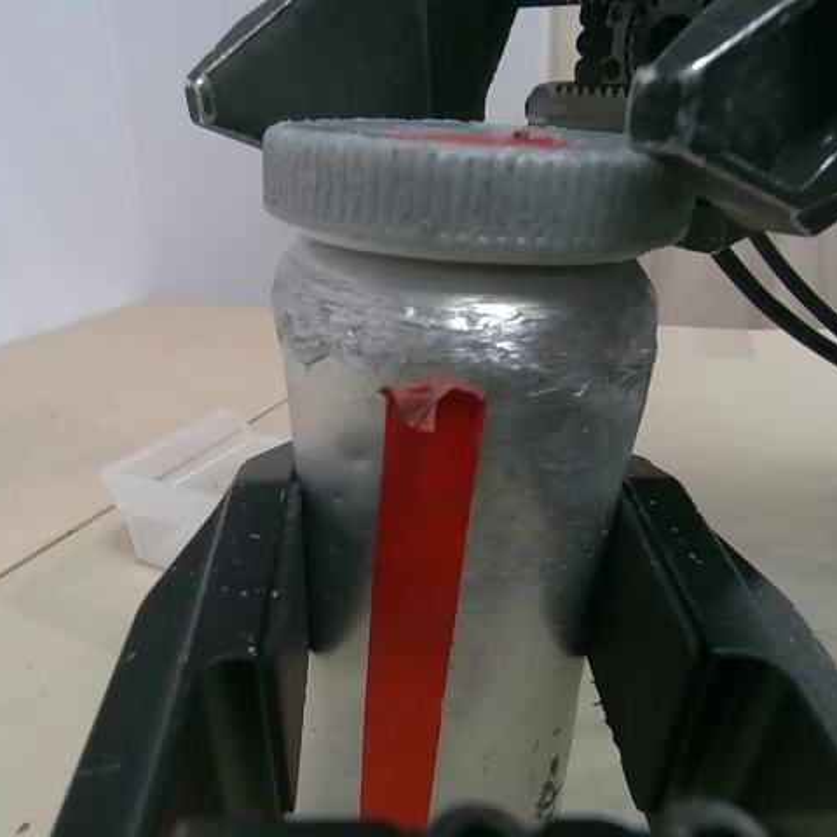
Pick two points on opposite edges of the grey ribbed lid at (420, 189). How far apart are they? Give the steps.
Real size ≈ 4.1 cm
Endpoints: (264, 182), (690, 203)
Size in pixels = sqrt((690 - 264)^2 + (203 - 182)^2) = 427 px
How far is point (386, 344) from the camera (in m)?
0.063
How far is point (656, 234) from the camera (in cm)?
6.2
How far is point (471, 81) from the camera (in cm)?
11.2
